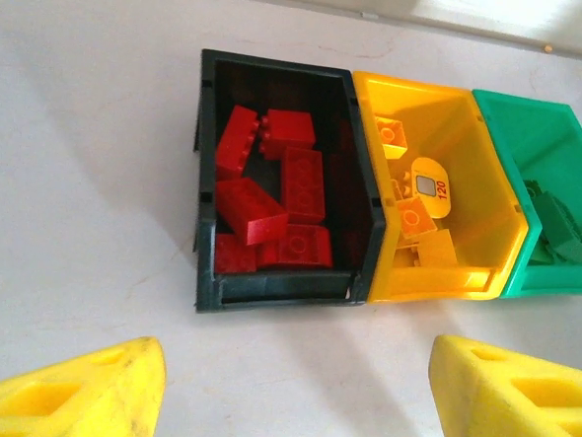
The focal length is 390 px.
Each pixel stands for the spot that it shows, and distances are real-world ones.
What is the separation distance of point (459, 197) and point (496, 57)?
31.1cm

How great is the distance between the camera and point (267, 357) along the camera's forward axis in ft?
0.902

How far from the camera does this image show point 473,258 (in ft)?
1.088

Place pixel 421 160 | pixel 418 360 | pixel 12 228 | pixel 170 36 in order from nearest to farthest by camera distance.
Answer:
pixel 12 228, pixel 418 360, pixel 421 160, pixel 170 36

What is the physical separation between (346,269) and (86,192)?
0.660 feet

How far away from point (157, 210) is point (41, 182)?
0.278 feet

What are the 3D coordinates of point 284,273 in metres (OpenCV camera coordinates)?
(-0.004, 0.037, 0.258)

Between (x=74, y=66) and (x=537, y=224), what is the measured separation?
15.92 inches

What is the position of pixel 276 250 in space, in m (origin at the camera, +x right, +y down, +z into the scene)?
(-0.010, 0.023, 0.287)

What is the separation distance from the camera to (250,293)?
25.5 cm

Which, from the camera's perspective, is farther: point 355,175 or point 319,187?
point 319,187

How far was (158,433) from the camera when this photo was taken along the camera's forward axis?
0.778 feet

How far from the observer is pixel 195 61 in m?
0.376

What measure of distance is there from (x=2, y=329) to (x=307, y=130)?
10.15 inches

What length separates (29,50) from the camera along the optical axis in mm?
329

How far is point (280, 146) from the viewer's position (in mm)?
328

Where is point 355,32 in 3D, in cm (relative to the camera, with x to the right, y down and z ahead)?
(7.9, -22.9, 47.0)

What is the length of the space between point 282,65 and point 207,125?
3.44 inches

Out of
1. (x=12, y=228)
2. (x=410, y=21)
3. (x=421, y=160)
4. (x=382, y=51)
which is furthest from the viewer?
(x=410, y=21)

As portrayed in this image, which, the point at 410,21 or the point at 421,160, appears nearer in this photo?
the point at 421,160

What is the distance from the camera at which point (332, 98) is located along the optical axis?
0.323 meters

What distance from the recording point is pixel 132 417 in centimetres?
7.9

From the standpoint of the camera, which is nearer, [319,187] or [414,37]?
[319,187]
